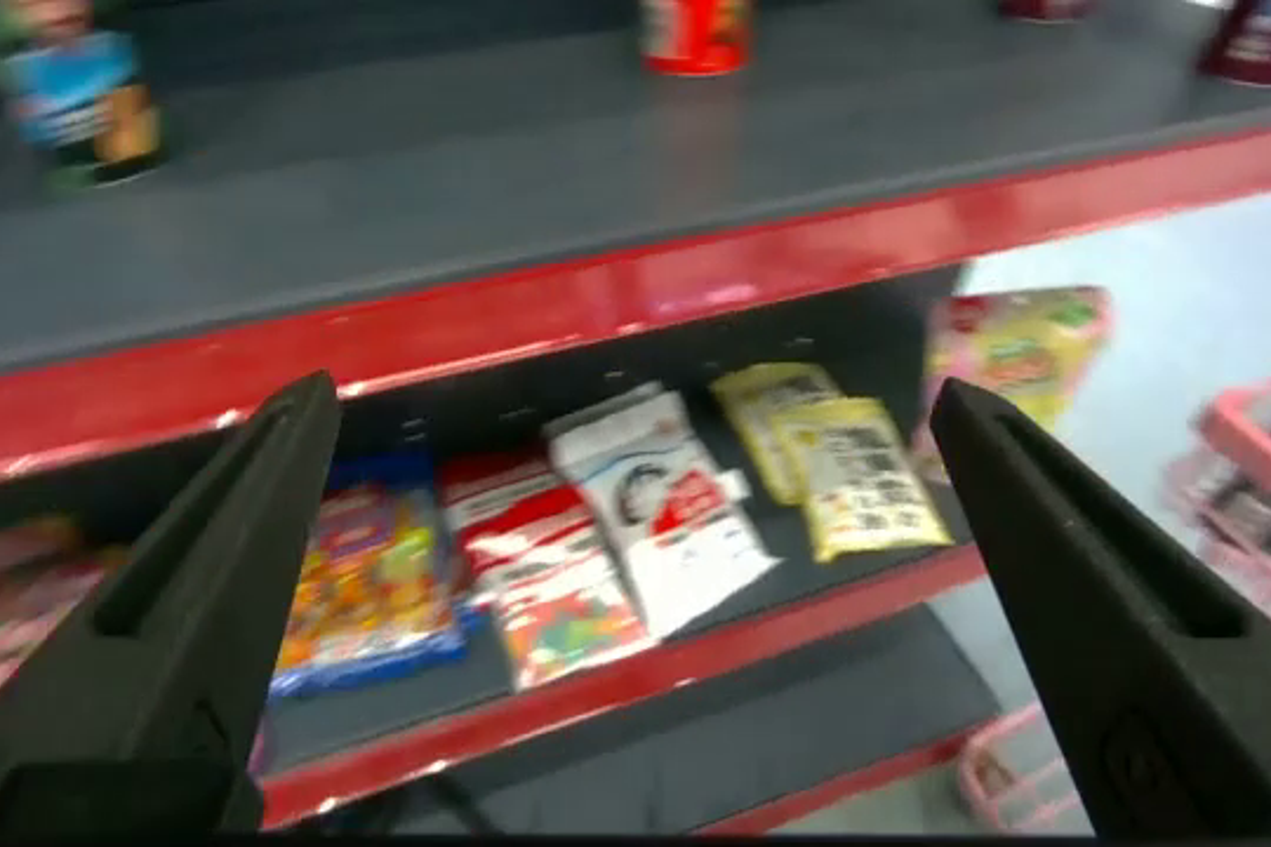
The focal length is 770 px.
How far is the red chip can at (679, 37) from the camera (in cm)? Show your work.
Physical span ≈ 6.8 cm
Edges: (643, 37), (747, 37)
Span in pixels = 747 - 643 = 104 px
Distance from the camera = focal length · physical span / span in pixels = 770 · 6.8 / 104 = 50.3 cm
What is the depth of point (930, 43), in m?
0.547
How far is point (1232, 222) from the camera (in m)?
2.082
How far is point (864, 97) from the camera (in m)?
0.473
